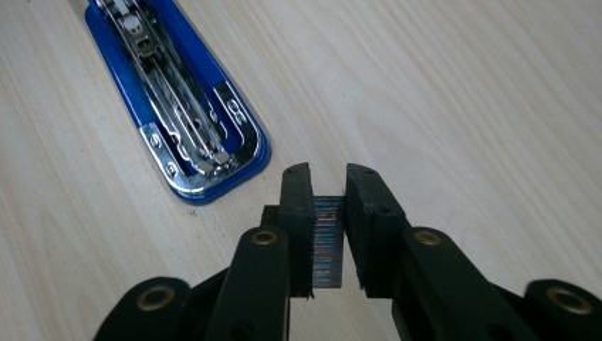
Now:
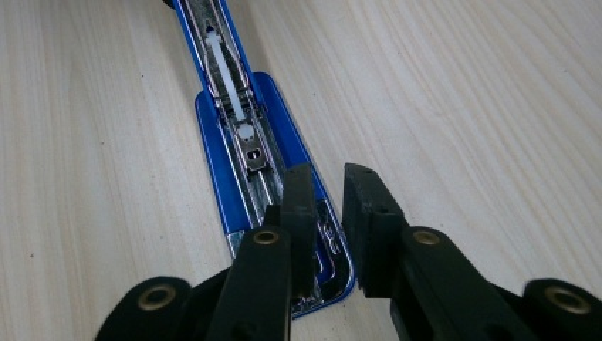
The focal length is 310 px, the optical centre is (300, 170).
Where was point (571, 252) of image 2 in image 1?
[455, 96]
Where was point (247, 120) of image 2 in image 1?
[131, 12]
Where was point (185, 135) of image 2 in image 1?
[86, 53]
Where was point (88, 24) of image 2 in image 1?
out of view
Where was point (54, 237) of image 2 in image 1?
out of view
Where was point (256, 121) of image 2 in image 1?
[144, 18]
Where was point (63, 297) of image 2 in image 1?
out of view
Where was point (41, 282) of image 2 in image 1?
out of view
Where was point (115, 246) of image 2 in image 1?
[37, 165]
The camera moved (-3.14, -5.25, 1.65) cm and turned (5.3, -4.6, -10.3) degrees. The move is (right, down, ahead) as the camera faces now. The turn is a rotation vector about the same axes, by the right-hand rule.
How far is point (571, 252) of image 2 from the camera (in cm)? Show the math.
Same point in image 1: (455, 96)
Lens distortion: small
With the camera's turn undone = (455, 96) rotated by (-5.3, 4.6, 10.3) degrees = (494, 155)
Parallax in y = 155 - 252 = -97 px
Pixels from centre = 155 - 170 = -15 px
Depth = (focal length * move down - pixels from centre * move ahead) / parallax = (310 * (-5.25) - (-15) * 1.65) / (-97) = (-1627.5 - (-24.75)) / (-97) = -1602.75 / (-97) = 16.5 cm
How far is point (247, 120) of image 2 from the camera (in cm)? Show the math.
Same point in image 1: (131, 12)
Lens distortion: small
With the camera's turn undone = (131, 12) rotated by (-5.3, 4.6, 10.3) degrees = (194, 28)
Parallax in y = 28 - 120 = -92 px
Pixels from centre = 28 - 170 = -142 px
Depth = (focal length * move down - pixels from centre * move ahead) / parallax = (310 * (-5.25) - (-142) * 1.65) / (-92) = (-1627.5 - (-234.3)) / (-92) = -1393.2 / (-92) = 15.1 cm
